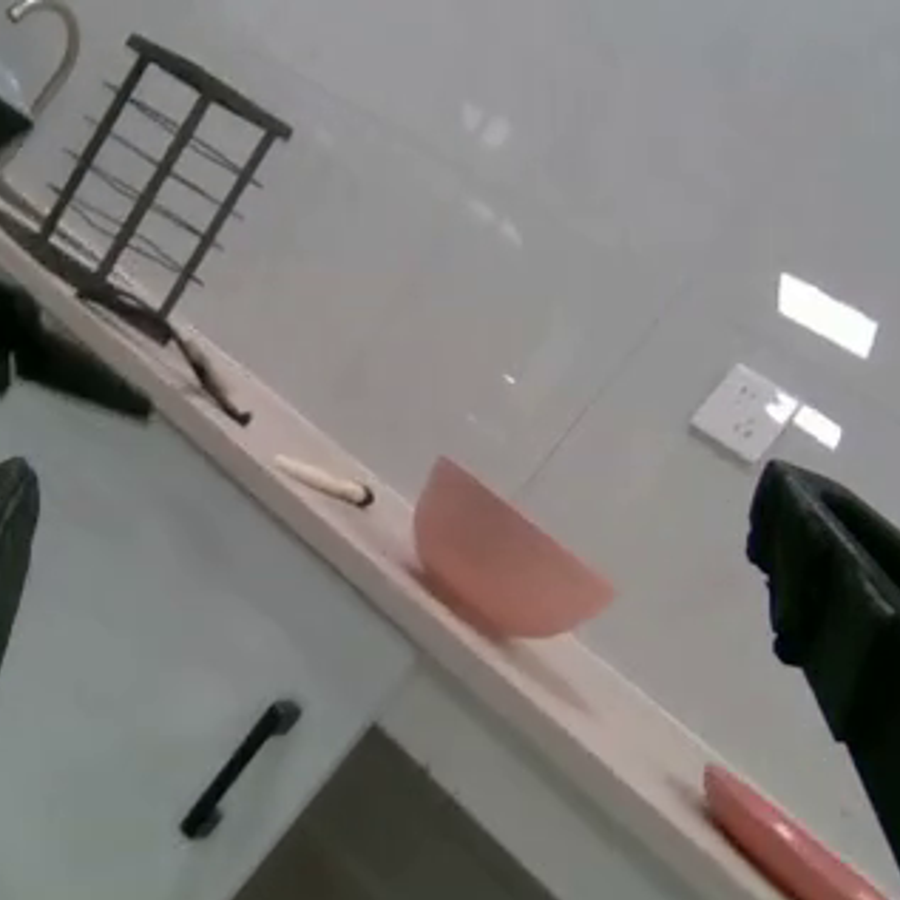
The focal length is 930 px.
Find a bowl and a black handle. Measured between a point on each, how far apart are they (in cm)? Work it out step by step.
Bowl: at (501, 572), depth ≈ 54.1 cm
Black handle: at (279, 714), depth ≈ 52.5 cm
Difference across the image ≈ 15.0 cm
Depth difference = 54.1 - 52.5 = 1.6 cm
Distance = √(difference across the image² + depth difference²) = √(15.0² + 1.6²) = 15.1 cm
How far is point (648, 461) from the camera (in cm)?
104.6
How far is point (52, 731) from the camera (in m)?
0.615
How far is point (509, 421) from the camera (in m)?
1.127
